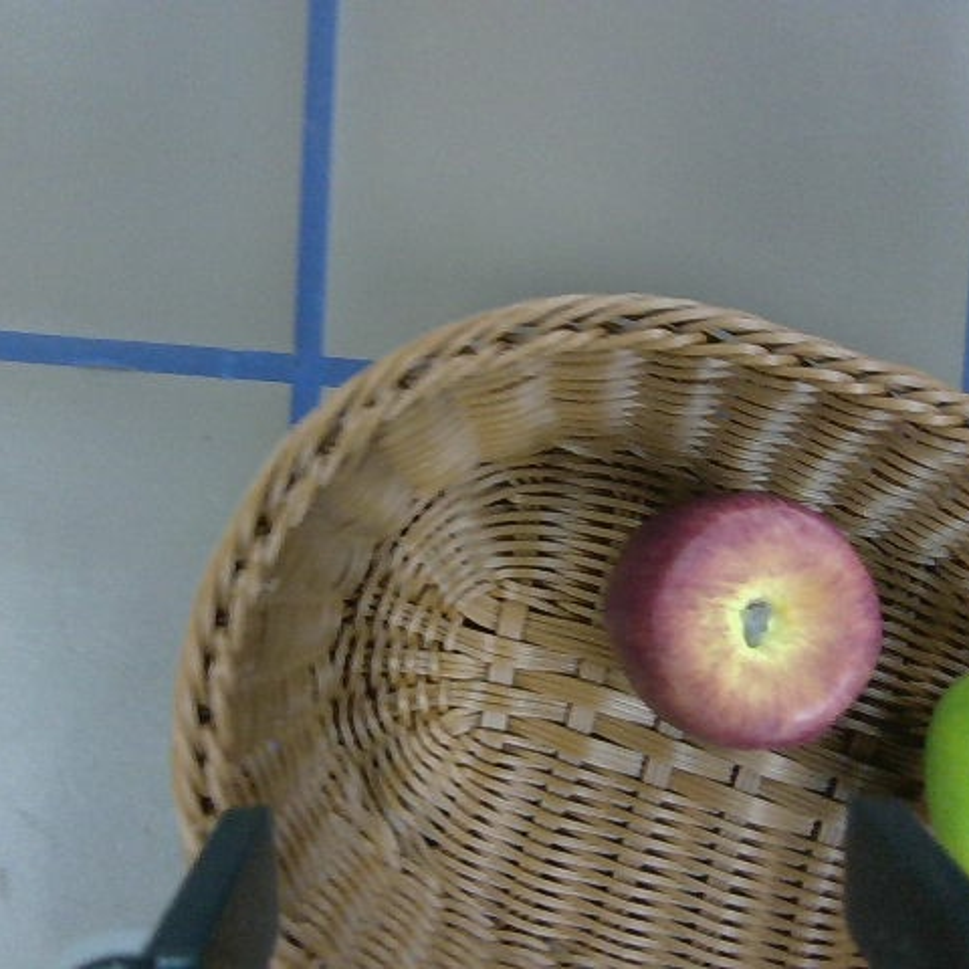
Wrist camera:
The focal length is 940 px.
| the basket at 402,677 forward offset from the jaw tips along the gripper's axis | 14.3 cm |
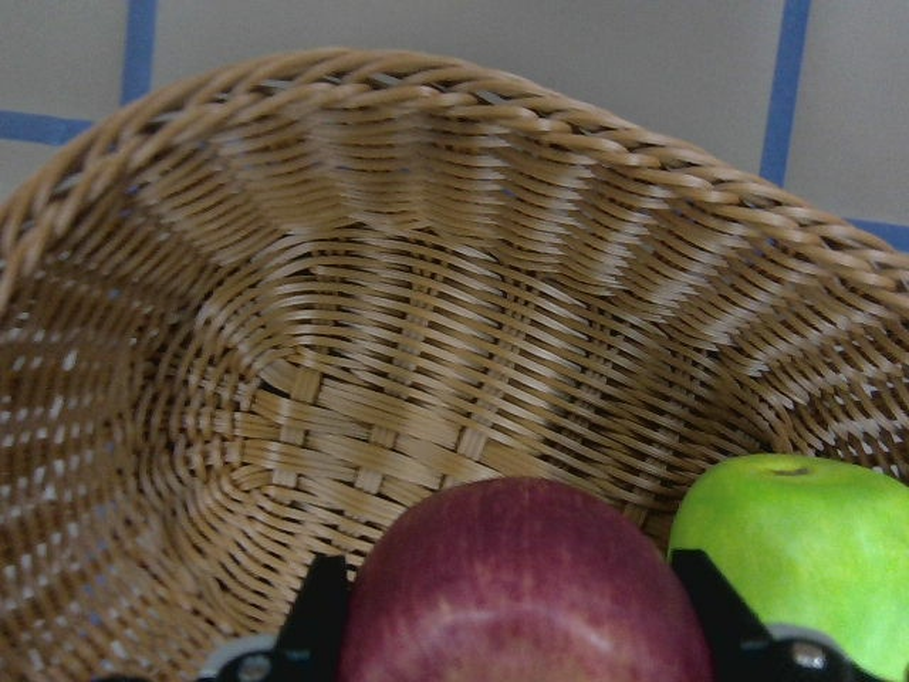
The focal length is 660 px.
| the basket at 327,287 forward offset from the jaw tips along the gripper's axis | 7.2 cm |
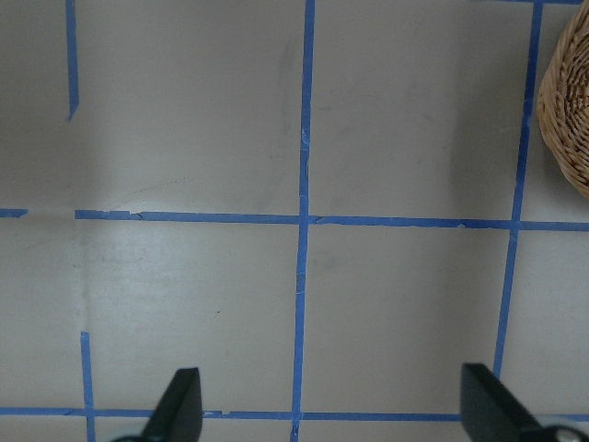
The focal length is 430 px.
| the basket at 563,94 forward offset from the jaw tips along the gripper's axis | 23.9 cm |
